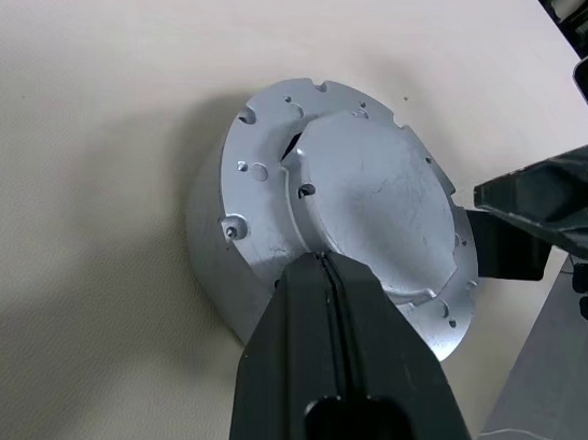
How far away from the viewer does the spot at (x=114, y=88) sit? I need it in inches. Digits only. 5.4
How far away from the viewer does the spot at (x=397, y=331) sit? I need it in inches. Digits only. 2.6
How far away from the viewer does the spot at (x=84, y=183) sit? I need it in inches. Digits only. 4.8
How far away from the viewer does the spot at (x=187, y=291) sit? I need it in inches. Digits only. 5.0
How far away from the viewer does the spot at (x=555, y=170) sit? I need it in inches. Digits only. 3.9
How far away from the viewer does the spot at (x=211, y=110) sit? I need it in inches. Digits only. 6.2
